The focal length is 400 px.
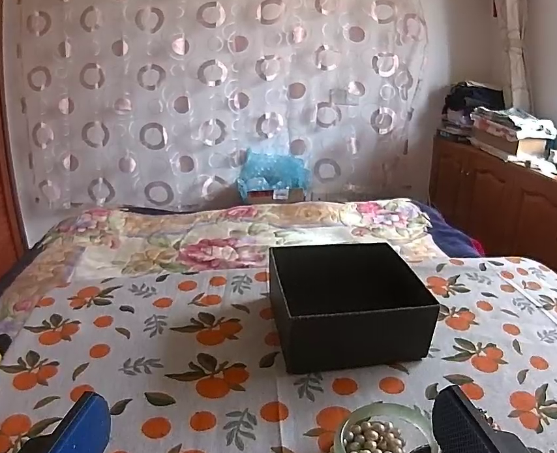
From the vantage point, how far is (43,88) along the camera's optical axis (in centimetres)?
182.4

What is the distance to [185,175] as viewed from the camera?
2.143 meters

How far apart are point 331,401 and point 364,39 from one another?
2.137m

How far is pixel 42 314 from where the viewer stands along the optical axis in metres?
0.376

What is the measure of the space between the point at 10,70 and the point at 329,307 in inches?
88.38

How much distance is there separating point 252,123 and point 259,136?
0.081m

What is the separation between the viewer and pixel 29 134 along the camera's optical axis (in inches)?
74.27

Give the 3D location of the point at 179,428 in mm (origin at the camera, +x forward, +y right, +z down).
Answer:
(250, -70, 140)

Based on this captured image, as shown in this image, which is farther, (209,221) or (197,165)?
(197,165)

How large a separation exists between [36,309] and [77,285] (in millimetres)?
63

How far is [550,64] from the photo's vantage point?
1668mm

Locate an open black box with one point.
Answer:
(351, 306)

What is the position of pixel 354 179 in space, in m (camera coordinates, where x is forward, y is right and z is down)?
(2.270, 0.433, -0.276)

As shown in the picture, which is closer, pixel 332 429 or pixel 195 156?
pixel 332 429

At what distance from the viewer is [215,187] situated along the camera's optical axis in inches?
86.47

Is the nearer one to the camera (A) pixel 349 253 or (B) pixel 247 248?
(A) pixel 349 253

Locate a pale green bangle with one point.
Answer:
(374, 414)

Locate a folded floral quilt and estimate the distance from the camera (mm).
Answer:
[234, 234], 1354 mm

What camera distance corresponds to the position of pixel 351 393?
0.287m

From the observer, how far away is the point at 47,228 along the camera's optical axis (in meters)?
2.074
